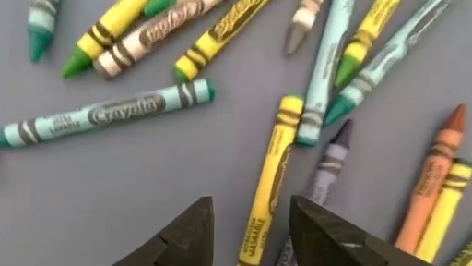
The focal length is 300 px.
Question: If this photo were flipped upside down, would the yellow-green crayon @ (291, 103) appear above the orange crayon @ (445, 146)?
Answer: no

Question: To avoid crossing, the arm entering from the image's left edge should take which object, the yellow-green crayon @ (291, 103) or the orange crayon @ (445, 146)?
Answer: the yellow-green crayon

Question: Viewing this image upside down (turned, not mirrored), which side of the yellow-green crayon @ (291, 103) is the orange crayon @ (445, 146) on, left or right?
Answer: left

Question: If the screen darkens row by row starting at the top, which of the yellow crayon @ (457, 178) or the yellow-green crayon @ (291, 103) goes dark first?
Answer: the yellow-green crayon

